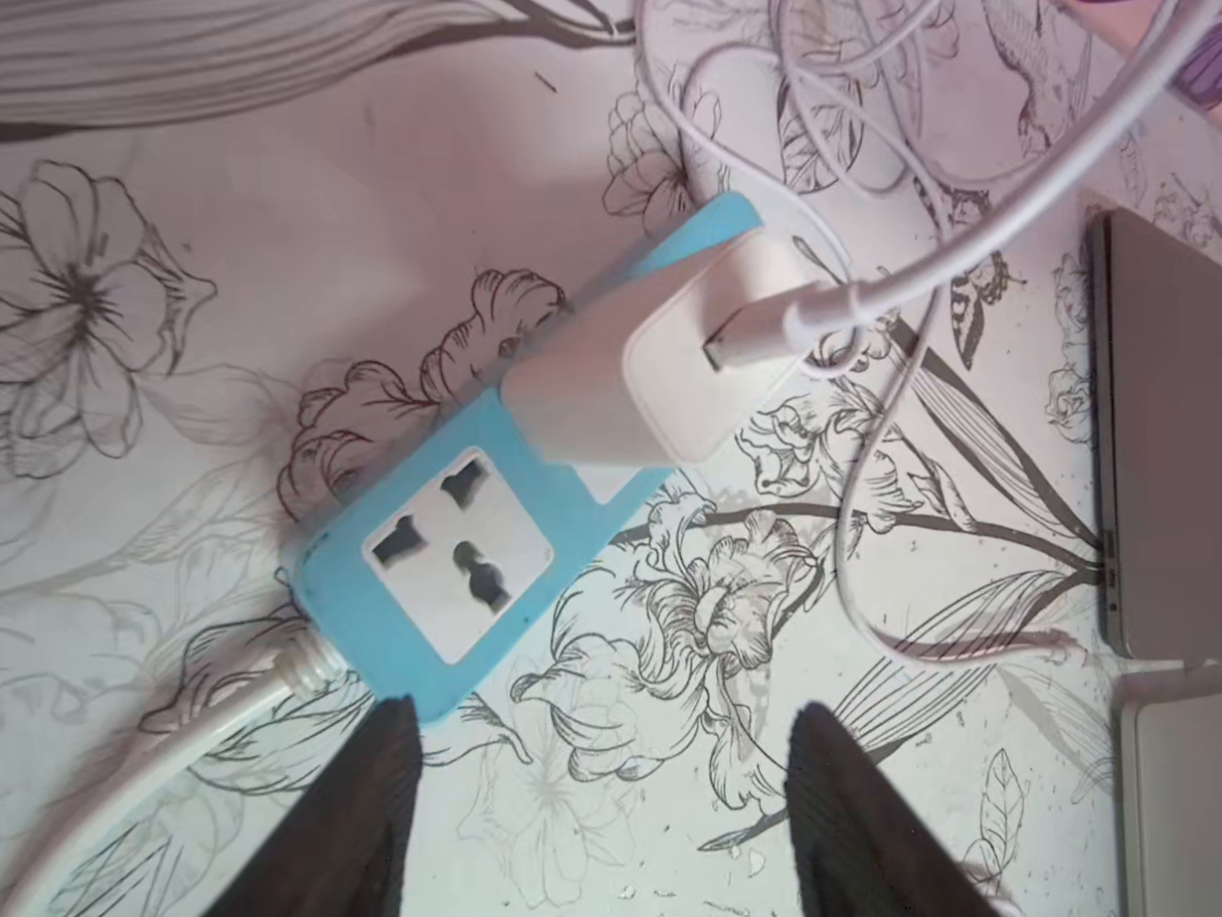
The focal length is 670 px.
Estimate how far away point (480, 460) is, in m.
0.157
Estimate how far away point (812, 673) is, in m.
0.236
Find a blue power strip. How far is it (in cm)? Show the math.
Position in the image: (344, 594)
Edges: (398, 463), (549, 608)
Span in the image = sqrt((549 - 398)**2 + (608 - 463)**2) = 209 px
Physical span ~ 4.8 cm
Distance from the camera = focal length * physical span / span in the image = 670 * 4.8 / 209 = 15.4 cm
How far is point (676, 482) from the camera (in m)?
0.217
